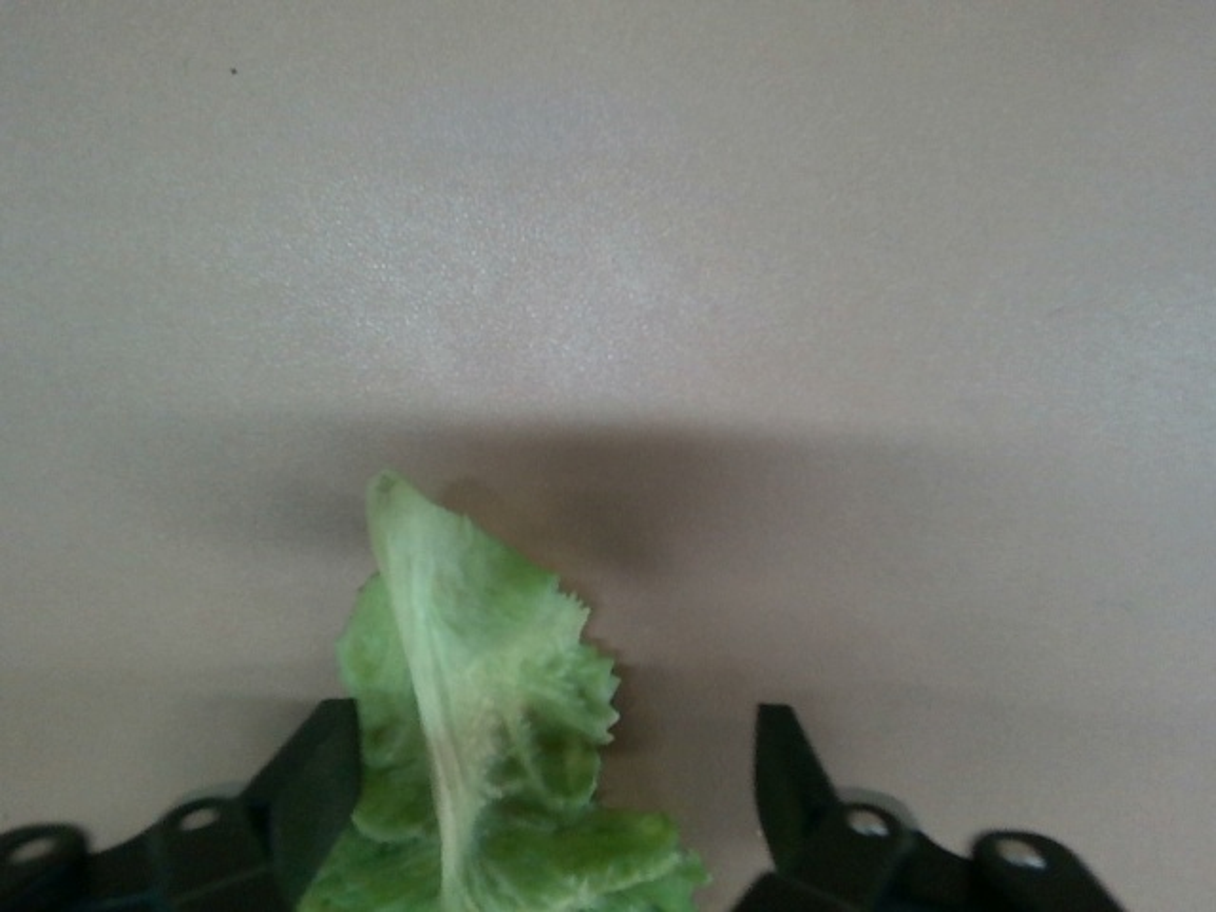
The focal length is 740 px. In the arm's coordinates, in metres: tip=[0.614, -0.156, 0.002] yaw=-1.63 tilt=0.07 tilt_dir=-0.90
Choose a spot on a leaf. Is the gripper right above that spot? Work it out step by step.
Leaf: pixel (483, 759)
Spot straight below the gripper: (564, 726)
Gap right in the picture: about -0.016 m
Gap up in the picture: about 0.000 m
Picture right, in the arm's axes = (cos(yaw), sin(yaw)) = (cos(-1.63), sin(-1.63)) = (-0.059, -0.998)
Picture up, in the arm's axes = (-sin(yaw), cos(yaw)) = (0.998, -0.059)
Move = gap right * picture right + gap up * picture up = -0.016 * (-0.059, -0.998) + 0.000 * (0.998, -0.059) = (0.001, 0.016) m
New position = tip + move = (0.614, -0.156) + (0.001, 0.016) = (0.615, -0.140) m
Distance to move = sqrt(0.001^2 + 0.016^2) = 0.016 m
Lined up (within 0.02 m)? 0.016 < 0.02, so yes
